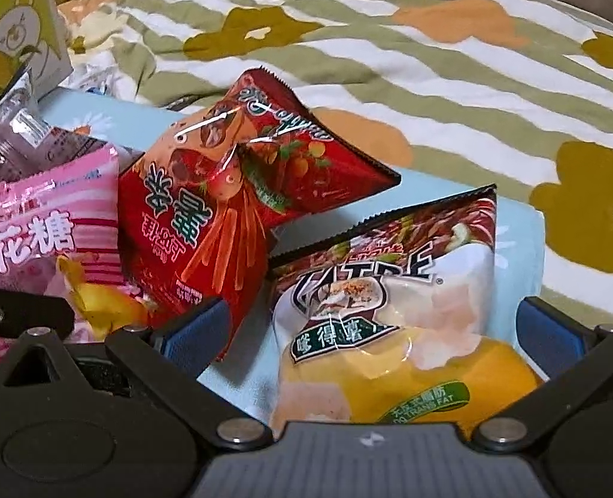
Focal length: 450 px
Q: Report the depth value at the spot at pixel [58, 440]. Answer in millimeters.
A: Its depth is about 54 millimeters.
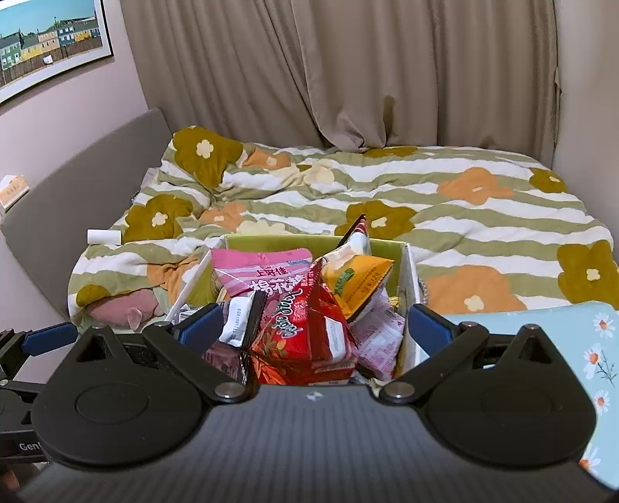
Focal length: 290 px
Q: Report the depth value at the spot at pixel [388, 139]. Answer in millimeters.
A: Its depth is about 1300 millimeters.
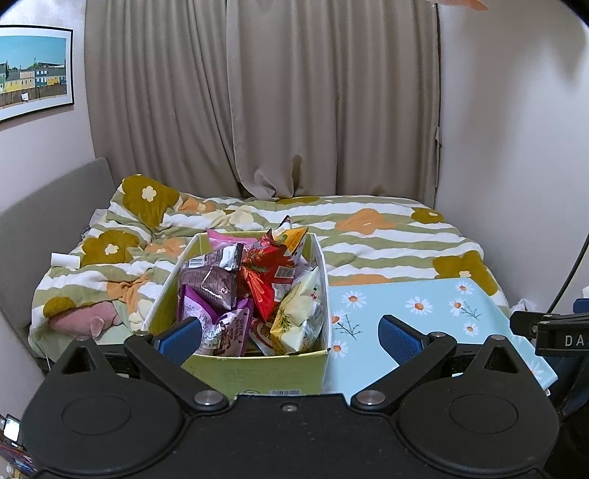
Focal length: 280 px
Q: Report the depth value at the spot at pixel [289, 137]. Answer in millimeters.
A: Its depth is about 1410 millimeters.
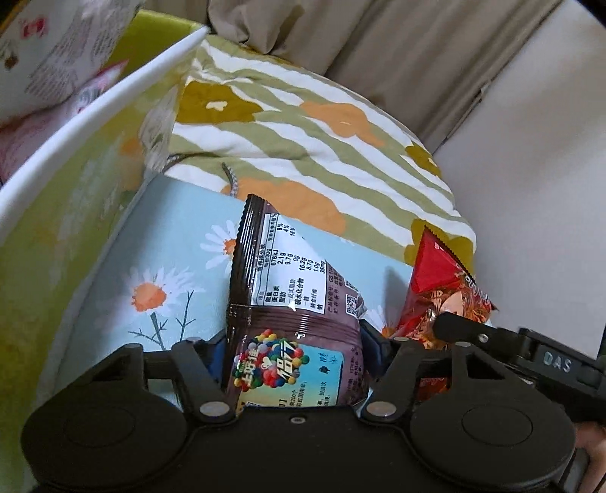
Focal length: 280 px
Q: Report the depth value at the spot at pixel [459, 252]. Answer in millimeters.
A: Its depth is about 676 millimeters.
